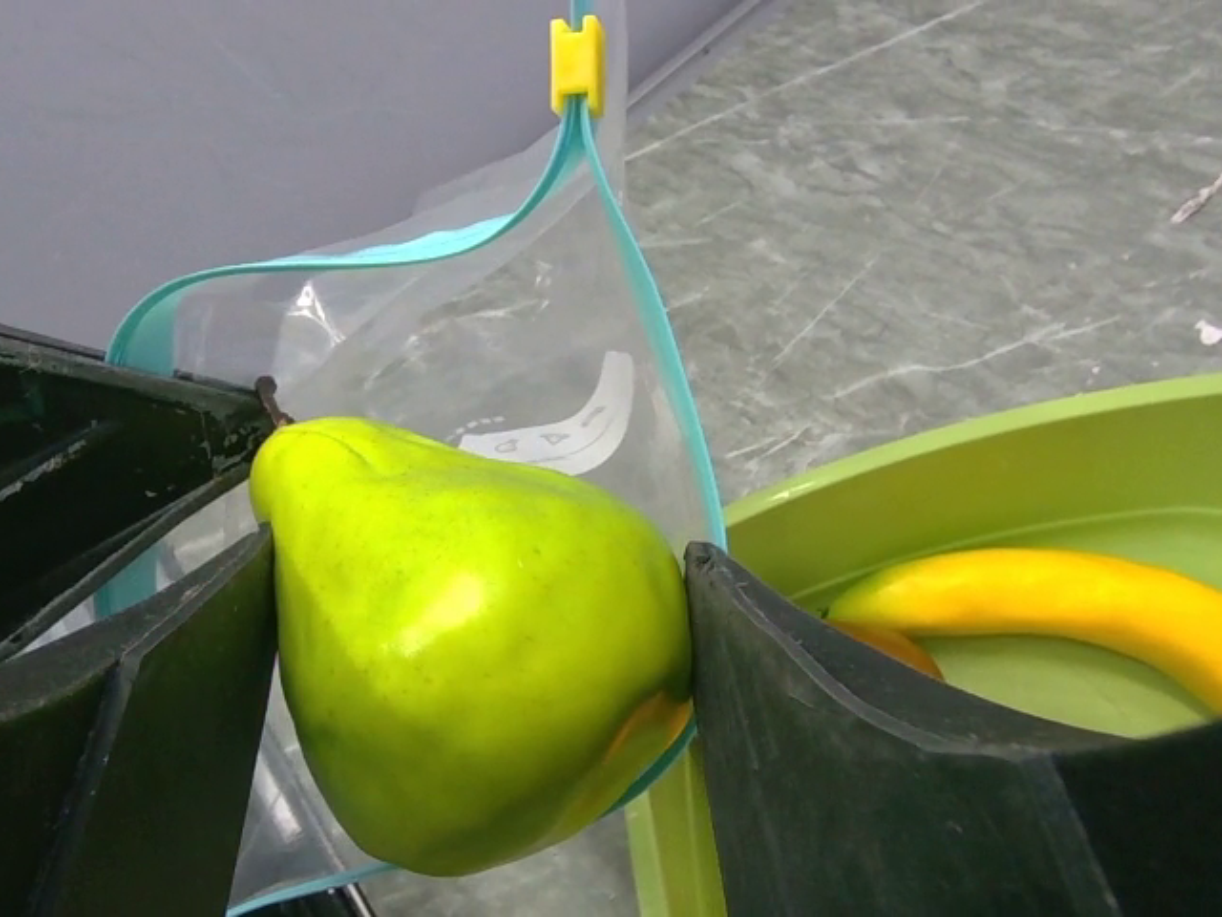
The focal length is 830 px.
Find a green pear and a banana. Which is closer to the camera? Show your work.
Green pear: pixel (487, 654), depth ~ 10.9 cm
Banana: pixel (1100, 600), depth ~ 28.7 cm
Compare the depths: 10.9 < 28.7
Closer: green pear
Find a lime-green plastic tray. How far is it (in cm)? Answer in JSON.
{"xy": [1152, 472], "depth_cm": 30.0}
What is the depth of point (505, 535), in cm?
11.9
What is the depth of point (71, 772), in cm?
7.7
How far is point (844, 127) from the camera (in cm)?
48.1
